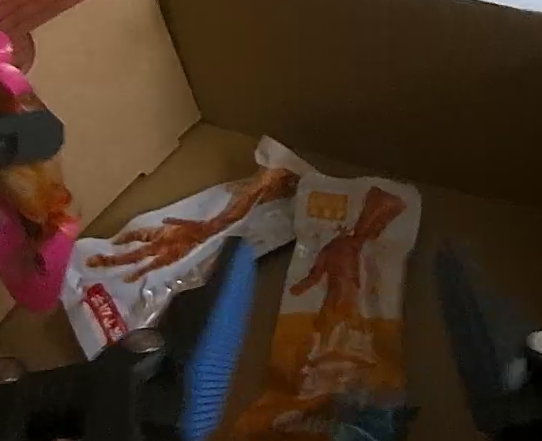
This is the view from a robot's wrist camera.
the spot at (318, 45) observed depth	266 millimetres
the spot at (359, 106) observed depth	279 millimetres
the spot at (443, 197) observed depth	281 millimetres
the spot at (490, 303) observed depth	88 millimetres
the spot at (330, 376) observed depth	205 millimetres
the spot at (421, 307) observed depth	232 millimetres
